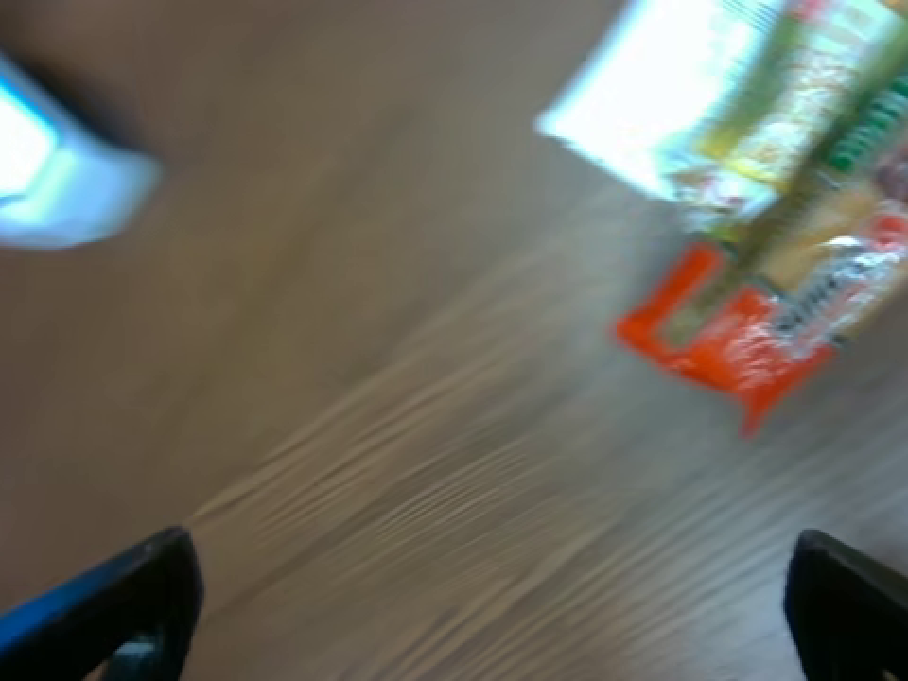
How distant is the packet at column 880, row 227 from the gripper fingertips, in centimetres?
25.4 cm

